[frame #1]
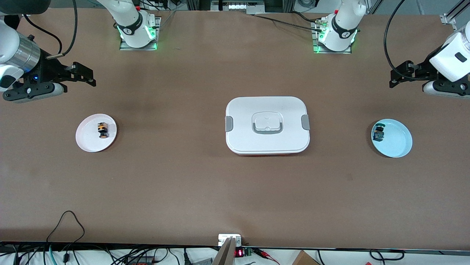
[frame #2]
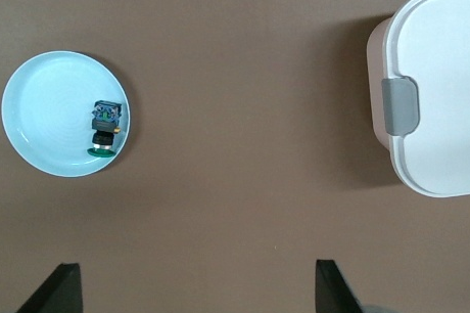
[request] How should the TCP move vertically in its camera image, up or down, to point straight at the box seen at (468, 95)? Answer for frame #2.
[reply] up
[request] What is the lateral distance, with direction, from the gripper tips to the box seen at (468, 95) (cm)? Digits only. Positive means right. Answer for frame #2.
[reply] 27.6
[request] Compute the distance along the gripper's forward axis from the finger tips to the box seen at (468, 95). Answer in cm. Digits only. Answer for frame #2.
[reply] 27.4
